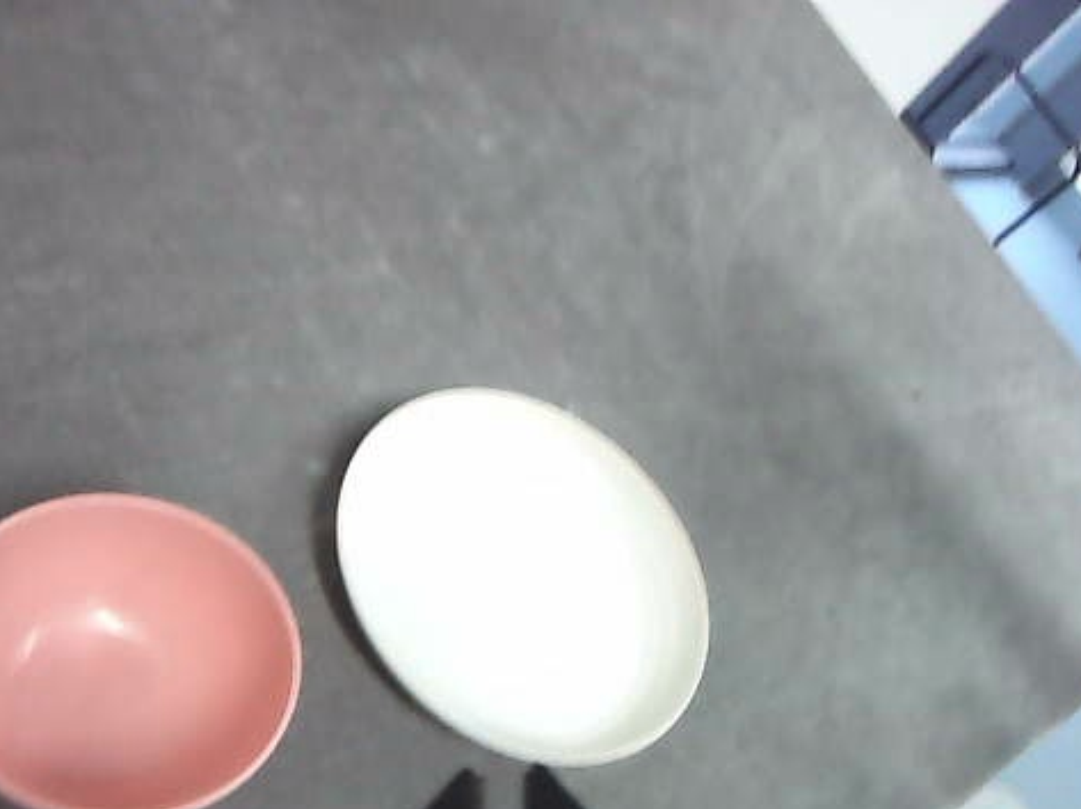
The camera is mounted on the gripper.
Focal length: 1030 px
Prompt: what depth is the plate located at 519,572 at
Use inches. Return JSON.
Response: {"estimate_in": 20.5}

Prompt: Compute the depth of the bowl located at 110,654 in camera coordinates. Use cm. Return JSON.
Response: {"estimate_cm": 40.1}

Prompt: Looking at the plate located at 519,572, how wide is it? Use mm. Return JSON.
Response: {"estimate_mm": 202}

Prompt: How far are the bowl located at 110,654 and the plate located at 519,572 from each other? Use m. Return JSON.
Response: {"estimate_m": 0.201}

